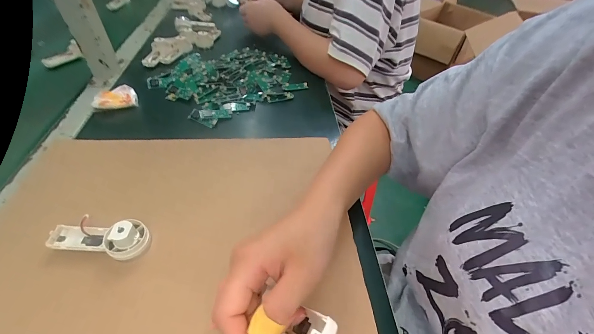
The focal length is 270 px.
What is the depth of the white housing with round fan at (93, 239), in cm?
27.9
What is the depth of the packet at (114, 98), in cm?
46.3
